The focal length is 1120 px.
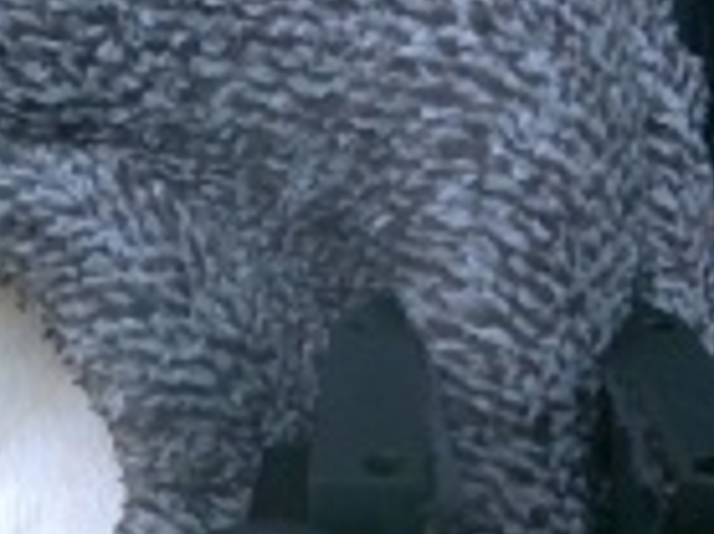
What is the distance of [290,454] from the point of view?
85 millimetres

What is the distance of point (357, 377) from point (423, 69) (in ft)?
0.083

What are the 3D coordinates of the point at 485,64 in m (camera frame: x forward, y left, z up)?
(0.088, -0.010, 0.016)

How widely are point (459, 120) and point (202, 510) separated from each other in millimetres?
38

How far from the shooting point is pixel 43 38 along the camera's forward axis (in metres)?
0.093

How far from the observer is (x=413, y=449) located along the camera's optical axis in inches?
2.89

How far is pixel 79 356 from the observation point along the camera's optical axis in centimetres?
9.2

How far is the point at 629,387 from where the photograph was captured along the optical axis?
8.1 cm

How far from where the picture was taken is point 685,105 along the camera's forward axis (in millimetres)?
104

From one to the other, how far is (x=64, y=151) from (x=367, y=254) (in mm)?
27

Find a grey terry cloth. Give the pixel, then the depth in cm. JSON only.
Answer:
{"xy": [336, 141], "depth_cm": 9.2}

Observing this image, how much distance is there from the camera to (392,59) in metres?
0.089

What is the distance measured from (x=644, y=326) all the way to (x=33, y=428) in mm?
67

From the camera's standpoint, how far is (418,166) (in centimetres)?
8.9

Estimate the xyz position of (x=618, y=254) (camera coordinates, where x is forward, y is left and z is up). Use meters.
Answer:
(0.089, -0.021, 0.001)
